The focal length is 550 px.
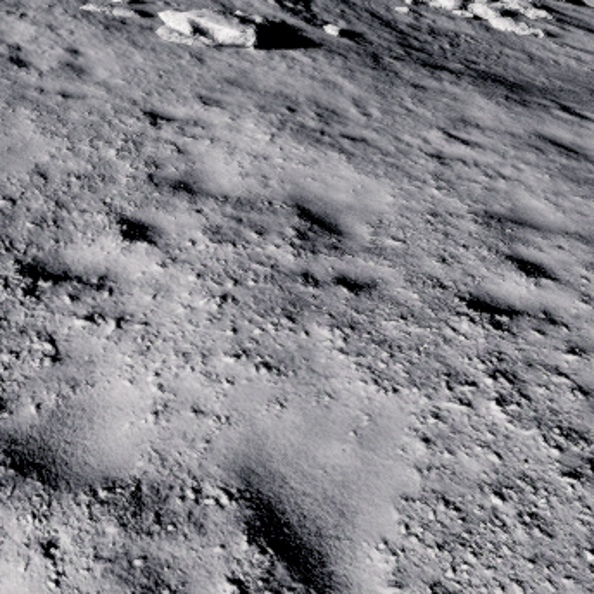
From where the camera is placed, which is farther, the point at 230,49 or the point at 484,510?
the point at 230,49

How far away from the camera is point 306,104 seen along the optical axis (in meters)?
10.1

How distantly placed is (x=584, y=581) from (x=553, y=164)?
295 inches

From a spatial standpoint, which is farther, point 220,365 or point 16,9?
point 16,9

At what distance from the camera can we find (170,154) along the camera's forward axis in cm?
783

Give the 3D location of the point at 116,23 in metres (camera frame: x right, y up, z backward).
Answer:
(-3.41, 5.22, -12.41)

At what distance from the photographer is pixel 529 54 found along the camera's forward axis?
17029 millimetres

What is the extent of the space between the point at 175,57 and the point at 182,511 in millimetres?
9821

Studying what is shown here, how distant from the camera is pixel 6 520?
3.28 meters

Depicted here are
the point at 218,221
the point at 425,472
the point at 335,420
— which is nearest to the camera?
the point at 425,472

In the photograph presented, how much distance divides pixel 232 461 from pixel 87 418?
1095mm

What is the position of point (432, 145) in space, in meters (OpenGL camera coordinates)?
(2.21, 2.34, -9.05)

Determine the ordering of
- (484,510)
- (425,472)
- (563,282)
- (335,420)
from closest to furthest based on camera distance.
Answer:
1. (484,510)
2. (425,472)
3. (335,420)
4. (563,282)

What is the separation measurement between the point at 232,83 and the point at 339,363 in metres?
7.50

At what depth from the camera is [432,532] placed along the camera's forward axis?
10.1 ft

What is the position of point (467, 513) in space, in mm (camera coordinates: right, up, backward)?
(1070, -1362, -3206)

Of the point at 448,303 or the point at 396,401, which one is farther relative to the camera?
the point at 448,303

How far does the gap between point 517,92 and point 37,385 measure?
12214 mm

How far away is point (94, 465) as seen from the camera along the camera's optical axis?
359 cm

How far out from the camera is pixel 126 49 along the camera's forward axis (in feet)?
36.7

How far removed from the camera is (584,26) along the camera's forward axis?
25135mm

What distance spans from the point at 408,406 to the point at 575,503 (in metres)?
1.34

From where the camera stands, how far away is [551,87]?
45.4 feet
